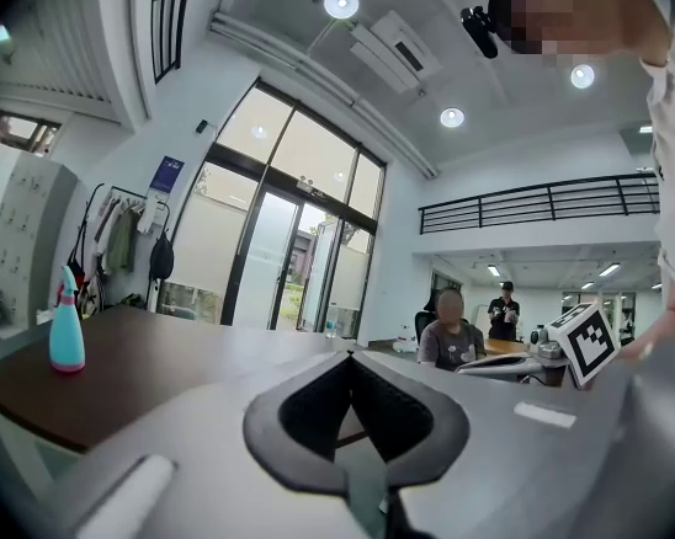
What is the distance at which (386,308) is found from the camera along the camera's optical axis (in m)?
3.817

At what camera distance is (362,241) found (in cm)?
384.7

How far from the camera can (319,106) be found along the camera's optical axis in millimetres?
2885

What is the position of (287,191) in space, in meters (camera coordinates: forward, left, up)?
(2.800, 0.807, 1.244)

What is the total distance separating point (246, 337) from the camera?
2.418 feet

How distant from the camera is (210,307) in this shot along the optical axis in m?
2.297

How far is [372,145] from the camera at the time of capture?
3702mm

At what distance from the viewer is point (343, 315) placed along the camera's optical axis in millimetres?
3578

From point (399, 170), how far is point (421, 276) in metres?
2.767

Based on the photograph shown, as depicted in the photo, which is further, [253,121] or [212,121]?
[253,121]

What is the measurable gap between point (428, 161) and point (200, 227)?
505.4 centimetres

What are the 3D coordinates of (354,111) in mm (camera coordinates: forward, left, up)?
(3046, -291, 3198)

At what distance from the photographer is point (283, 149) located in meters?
2.750

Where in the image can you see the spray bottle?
(68,339)

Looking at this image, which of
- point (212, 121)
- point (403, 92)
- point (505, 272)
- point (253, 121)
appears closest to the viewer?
point (212, 121)

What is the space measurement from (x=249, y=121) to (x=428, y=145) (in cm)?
423.3

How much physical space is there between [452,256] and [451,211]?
1153mm

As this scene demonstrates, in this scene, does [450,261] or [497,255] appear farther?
[450,261]
